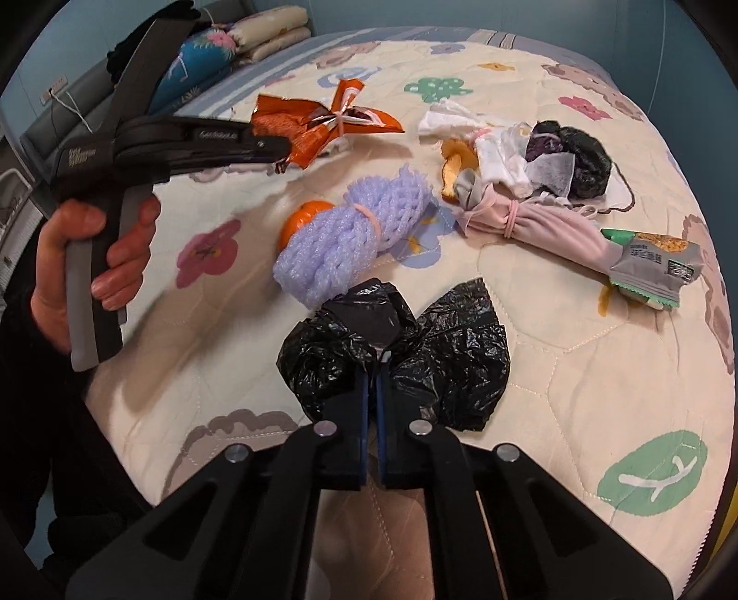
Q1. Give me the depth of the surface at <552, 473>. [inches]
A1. 3.8

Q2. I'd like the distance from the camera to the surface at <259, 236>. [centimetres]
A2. 22.1

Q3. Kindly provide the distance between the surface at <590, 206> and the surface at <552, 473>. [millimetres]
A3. 202

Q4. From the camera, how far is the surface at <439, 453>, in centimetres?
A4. 6.8

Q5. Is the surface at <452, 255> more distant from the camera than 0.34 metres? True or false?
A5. false

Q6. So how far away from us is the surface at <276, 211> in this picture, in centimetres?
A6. 23.6

